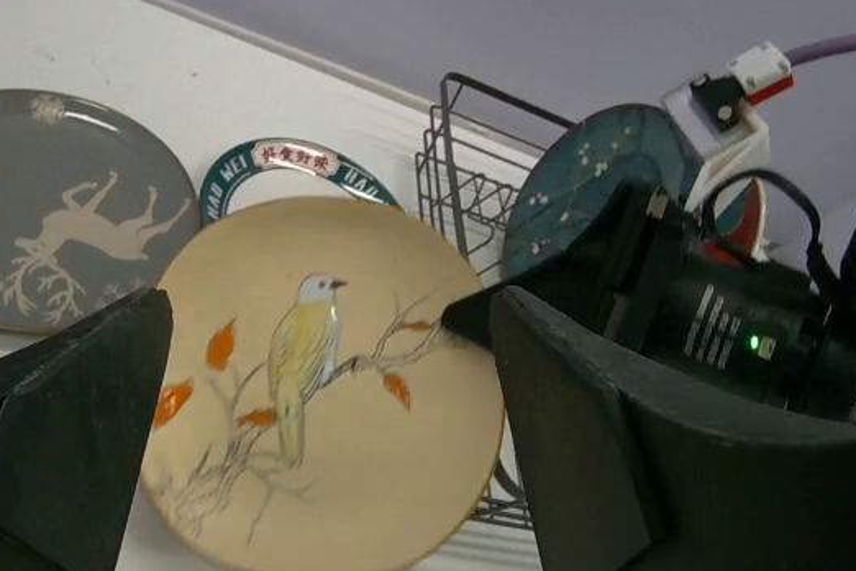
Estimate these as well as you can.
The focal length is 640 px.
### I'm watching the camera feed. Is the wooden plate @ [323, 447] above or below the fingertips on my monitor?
below

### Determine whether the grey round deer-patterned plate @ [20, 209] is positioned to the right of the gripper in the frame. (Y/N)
N

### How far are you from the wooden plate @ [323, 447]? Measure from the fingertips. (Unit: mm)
192 millimeters

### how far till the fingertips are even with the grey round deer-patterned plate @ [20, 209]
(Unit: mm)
212 millimeters

